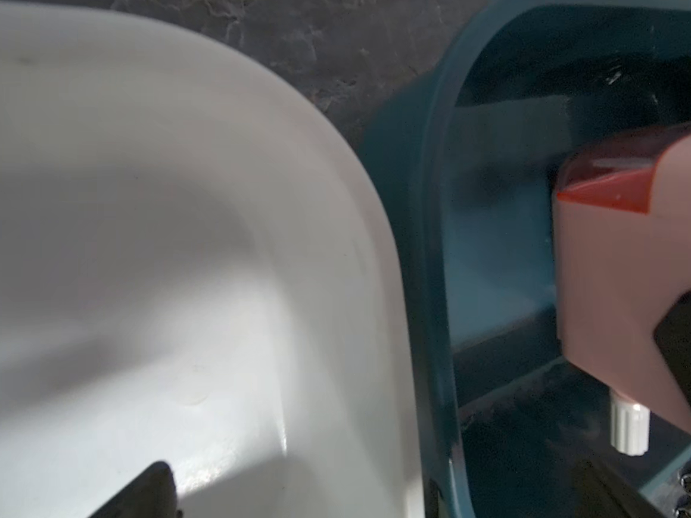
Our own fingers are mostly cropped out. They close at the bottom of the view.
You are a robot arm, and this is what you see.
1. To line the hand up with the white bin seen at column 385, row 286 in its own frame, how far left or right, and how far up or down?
Right: 4 mm and up: 45 mm.
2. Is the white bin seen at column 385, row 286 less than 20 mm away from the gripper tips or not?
No.
